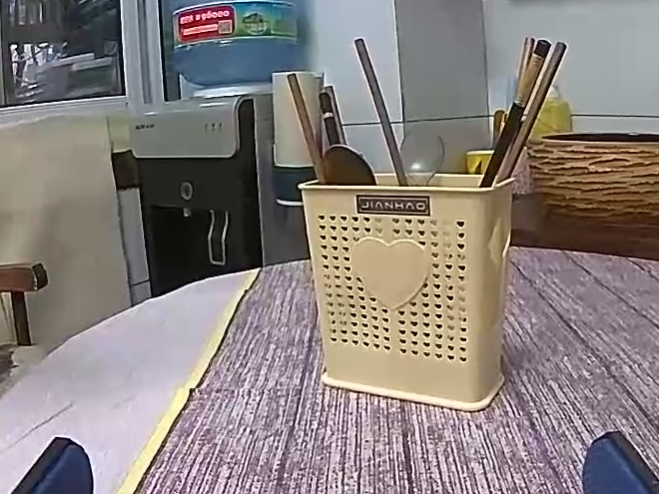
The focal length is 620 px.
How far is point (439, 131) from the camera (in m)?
1.25
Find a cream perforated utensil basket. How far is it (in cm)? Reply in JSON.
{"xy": [408, 265], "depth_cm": 40.3}
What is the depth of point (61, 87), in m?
1.15
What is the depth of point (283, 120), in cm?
104.0
